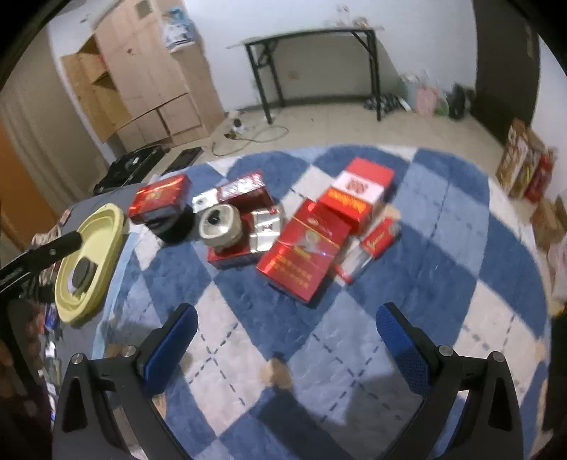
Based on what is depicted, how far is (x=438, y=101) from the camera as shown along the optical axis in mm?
1133

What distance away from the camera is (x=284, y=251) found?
203 millimetres

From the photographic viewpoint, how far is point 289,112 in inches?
61.83

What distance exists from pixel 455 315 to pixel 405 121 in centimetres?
159.6

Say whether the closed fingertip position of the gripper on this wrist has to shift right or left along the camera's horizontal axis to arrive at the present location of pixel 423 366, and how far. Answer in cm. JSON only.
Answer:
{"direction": "right", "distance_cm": 4.8}

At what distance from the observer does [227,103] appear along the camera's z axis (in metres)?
1.733

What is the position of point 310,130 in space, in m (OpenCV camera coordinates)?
(0.159, -0.742, 1.319)

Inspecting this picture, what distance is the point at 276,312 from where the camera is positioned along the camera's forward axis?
0.210 meters

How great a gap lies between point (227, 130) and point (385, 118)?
125.3cm

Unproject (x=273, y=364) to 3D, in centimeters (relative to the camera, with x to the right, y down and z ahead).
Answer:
(-1.3, 11.6, 18.2)

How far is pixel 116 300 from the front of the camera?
0.268 meters

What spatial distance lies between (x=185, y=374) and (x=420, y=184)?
1.203 ft

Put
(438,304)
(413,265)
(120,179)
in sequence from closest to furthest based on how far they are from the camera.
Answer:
(438,304)
(413,265)
(120,179)

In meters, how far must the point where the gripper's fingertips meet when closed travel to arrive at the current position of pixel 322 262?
0.084

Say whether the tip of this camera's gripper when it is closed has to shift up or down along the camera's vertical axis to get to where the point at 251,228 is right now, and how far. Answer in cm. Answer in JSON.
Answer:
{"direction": "up", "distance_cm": 5.2}

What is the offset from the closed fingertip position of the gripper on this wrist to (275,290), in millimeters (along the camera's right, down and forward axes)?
(-13, 15, 93)

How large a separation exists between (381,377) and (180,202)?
0.948 ft

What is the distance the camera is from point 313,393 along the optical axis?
15.8 cm

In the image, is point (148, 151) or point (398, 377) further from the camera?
point (148, 151)

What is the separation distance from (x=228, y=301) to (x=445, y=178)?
1.061 feet

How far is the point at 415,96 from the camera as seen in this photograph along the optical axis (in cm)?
117.1

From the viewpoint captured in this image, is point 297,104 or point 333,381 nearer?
point 333,381

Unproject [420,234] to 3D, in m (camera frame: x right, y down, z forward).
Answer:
(0.147, -0.007, 0.207)

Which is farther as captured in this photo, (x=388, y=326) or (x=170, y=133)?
(x=170, y=133)

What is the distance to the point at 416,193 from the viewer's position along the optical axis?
23.4 centimetres

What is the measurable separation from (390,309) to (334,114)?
5.548 ft

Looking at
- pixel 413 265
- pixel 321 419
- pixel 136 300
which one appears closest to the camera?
pixel 321 419
